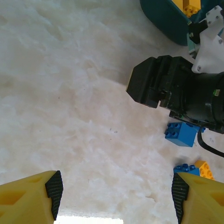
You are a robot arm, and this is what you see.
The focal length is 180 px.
depth of the blue lego at column 182, row 133
Report lengths in mm. Number only.
311

From the wrist camera, does the blue lego at column 182, row 133 show up left or right of the gripper?
right

